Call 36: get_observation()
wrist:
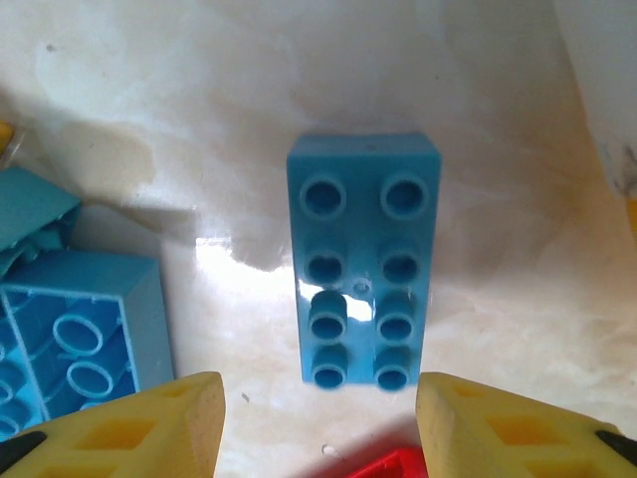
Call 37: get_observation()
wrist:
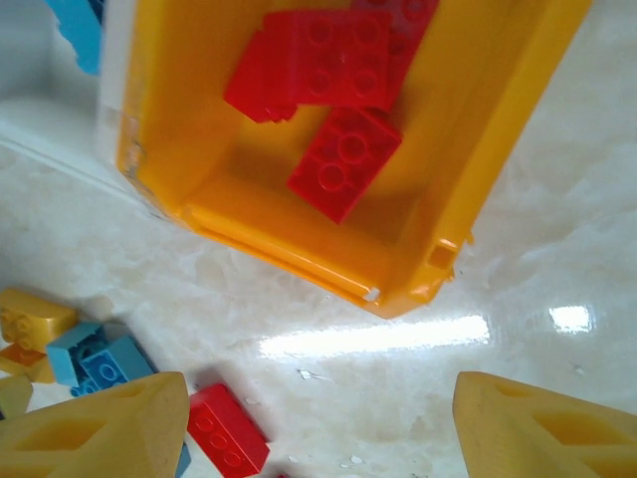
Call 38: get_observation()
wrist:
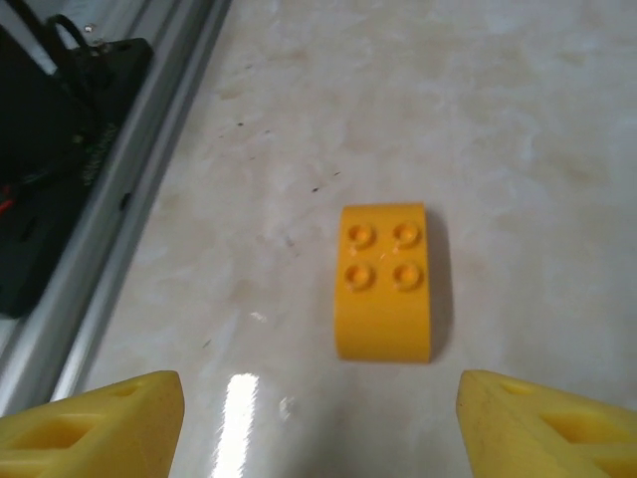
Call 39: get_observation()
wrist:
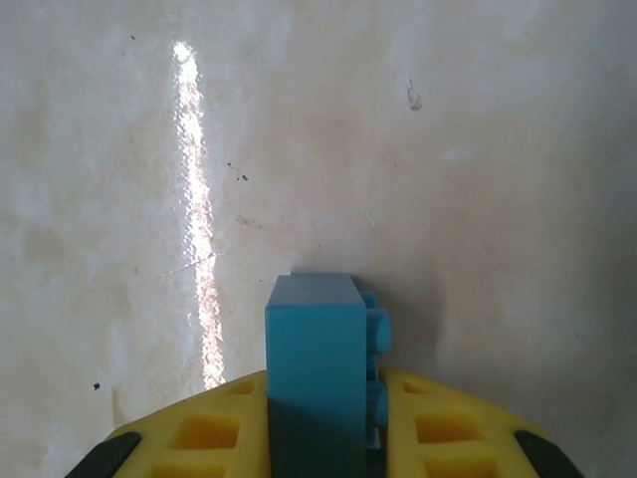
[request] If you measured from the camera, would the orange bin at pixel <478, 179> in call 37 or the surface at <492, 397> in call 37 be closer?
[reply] surface at <492, 397> in call 37
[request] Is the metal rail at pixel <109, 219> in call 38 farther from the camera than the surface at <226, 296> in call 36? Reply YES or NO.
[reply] YES
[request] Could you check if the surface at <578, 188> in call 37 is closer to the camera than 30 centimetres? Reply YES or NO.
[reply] YES
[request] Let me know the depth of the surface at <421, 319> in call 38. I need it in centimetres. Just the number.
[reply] 12.7
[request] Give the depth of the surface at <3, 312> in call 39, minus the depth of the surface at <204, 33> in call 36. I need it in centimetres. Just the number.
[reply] 3.6
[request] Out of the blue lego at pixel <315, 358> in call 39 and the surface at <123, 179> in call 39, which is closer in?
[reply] blue lego at pixel <315, 358> in call 39
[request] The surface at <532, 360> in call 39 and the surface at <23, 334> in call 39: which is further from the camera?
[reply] surface at <23, 334> in call 39
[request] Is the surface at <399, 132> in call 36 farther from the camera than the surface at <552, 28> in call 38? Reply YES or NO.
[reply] NO
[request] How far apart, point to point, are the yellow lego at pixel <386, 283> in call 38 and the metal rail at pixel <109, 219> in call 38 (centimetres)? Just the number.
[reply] 15.2
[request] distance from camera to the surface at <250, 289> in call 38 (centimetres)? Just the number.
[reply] 16.5
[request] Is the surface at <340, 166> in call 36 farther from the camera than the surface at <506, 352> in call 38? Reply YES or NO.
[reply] NO
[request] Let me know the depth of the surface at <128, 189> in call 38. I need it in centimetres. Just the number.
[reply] 21.5
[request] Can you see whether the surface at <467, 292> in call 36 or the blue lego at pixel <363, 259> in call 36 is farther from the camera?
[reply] surface at <467, 292> in call 36
